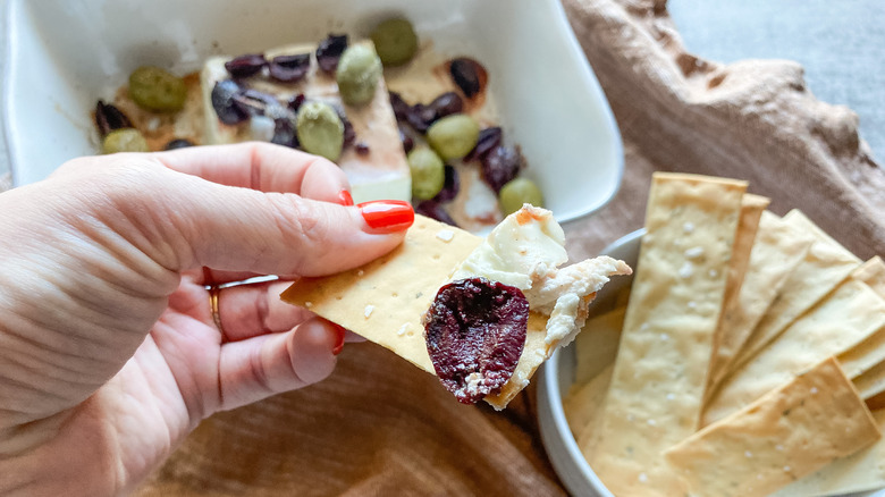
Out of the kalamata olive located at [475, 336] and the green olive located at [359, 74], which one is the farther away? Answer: My answer is the green olive.
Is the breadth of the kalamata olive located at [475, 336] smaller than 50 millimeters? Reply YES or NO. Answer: YES
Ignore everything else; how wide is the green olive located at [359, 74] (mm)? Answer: Somewhere near 16 millimeters.
